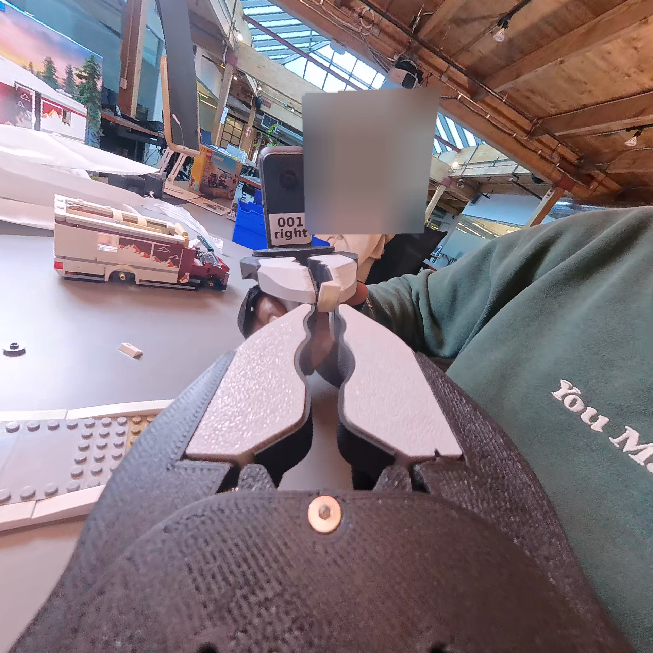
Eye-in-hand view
Query: Along the optical axis, what's the offset from the spot at column 452, row 52 to the spot at column 280, row 15?
Result: About 0.85 m further away.
Query: Checking: how far is the spot at column 547, row 34 from the spot at column 452, row 52?
Result: Estimated: 1.23 m.
Query: the camera and the spot at column 631, row 138 more than 2 m apart? (Y/N)
Result: Y
Query: Is the spot at column 617, row 339 or is the spot at column 547, row 34 the farther one from the camera?
Result: The spot at column 547, row 34 sits farther back.
Query: Would the spot at column 299, row 645 be farther from the viewpoint than the spot at column 105, row 99? (Y/N)
Result: N
Query: What's the length of the vector from the spot at column 631, row 138 to the spot at column 299, row 645?
Result: Looks like 5.82 m.
